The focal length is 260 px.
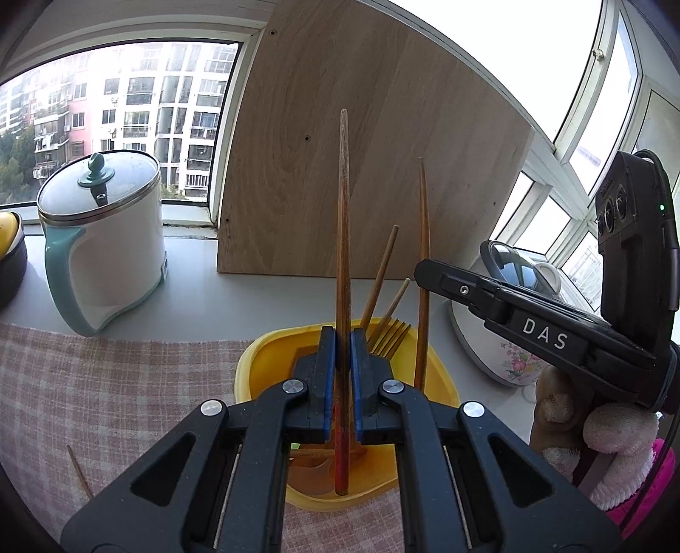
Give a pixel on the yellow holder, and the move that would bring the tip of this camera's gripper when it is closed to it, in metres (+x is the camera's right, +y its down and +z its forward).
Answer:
(438, 383), offset (0.075, 0.053, 0.046)

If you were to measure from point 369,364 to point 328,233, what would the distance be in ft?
1.00

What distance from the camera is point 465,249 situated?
52.7cm

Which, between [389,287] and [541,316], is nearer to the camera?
[541,316]

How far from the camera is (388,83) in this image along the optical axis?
10.82 inches

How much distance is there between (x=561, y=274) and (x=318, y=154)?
1.56 m

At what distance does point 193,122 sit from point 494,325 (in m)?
0.45

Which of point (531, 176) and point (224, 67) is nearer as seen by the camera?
point (224, 67)

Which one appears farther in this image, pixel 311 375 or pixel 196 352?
pixel 196 352

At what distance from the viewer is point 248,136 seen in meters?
0.26

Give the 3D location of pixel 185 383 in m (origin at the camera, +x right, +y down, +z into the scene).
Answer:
(-0.164, 0.121, 0.222)

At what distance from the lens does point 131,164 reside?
0.713ft

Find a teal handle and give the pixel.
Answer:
[61,273]

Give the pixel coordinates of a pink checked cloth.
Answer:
(106, 383)

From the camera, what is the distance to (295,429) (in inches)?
2.57

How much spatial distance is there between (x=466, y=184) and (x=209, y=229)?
46.3 centimetres

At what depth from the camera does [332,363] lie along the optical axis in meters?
0.09

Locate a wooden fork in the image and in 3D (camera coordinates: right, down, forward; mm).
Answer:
[389, 338], at (39, 57, 204)

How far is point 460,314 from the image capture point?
0.41 m

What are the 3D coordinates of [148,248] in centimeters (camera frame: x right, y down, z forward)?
(-22.2, -2.3, 24.2)

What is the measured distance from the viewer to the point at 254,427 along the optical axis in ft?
0.19
